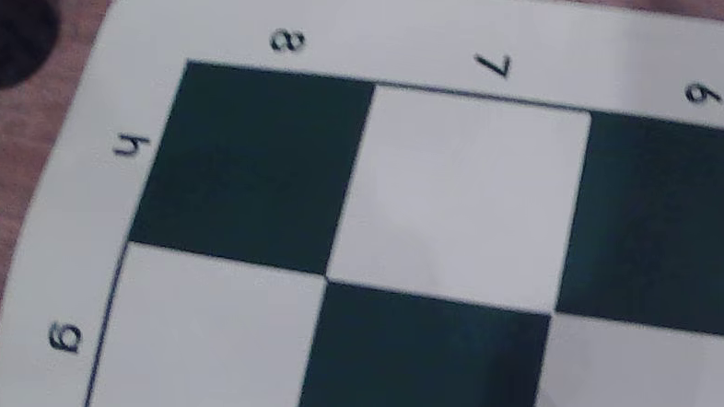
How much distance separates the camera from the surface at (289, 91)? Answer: 20 centimeters
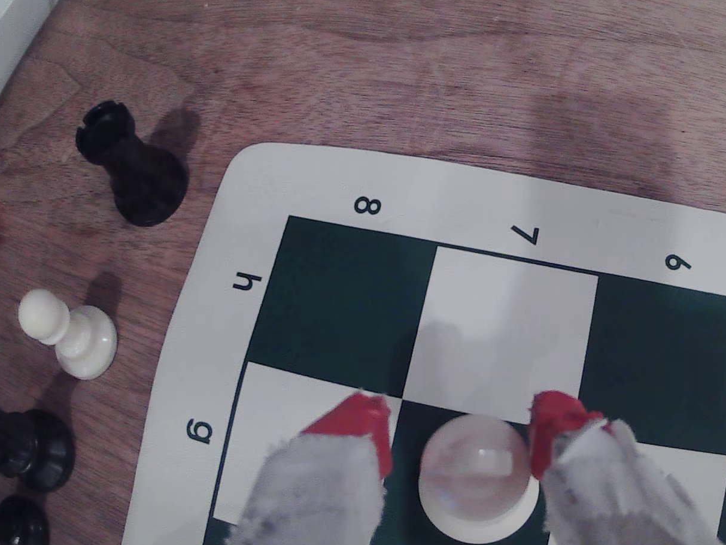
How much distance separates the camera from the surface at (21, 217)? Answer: 19 centimeters
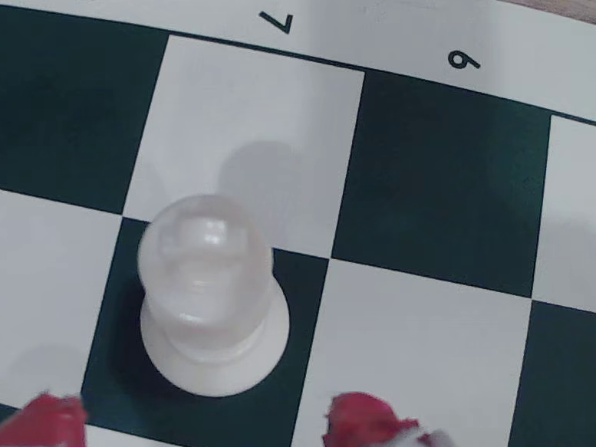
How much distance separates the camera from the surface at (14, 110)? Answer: 17 centimeters
